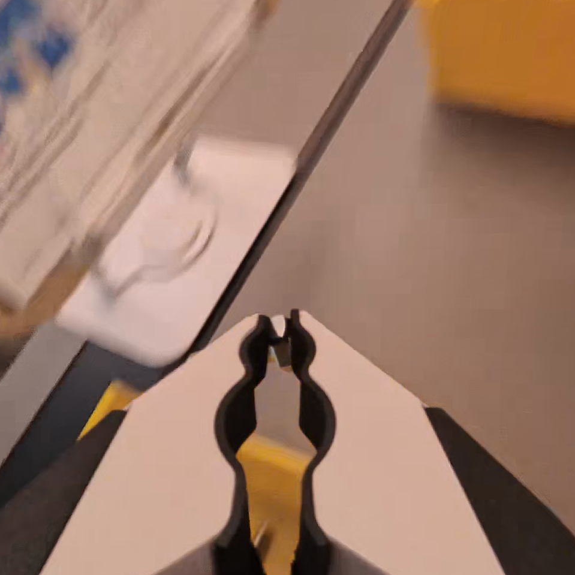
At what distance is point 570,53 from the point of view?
0.37 m

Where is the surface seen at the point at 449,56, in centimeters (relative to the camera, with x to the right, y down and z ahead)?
(13.1, -17.7, 42.5)

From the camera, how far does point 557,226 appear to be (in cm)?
35.9

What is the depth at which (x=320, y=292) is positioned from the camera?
387 mm

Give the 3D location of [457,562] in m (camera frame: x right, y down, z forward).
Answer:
(0.024, 0.039, 0.062)

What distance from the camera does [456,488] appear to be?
0.07 meters

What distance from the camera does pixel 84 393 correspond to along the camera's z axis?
0.40 m

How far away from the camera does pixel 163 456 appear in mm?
81

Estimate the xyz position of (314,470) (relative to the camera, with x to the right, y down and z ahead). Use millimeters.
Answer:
(5, 32, 78)

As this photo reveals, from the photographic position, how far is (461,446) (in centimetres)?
8.3

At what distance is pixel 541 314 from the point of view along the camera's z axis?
0.33m

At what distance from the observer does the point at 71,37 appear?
283 mm
